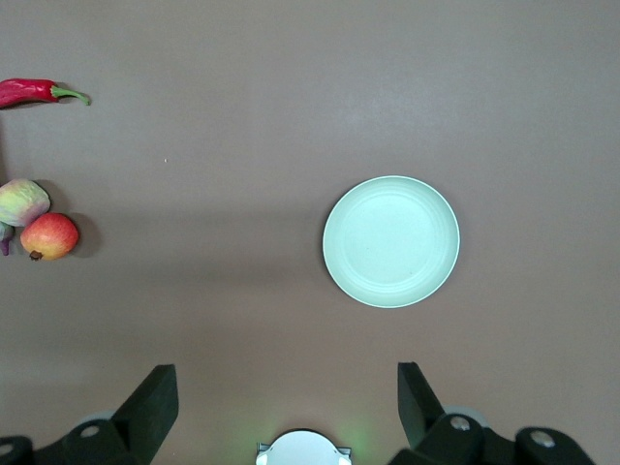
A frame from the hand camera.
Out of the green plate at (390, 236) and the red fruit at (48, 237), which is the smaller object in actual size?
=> red fruit
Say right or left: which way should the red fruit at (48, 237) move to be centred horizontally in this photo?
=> right
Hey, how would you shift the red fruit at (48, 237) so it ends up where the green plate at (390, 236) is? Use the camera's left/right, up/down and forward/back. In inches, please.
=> right 22.0; up 0.1; forward 1.2
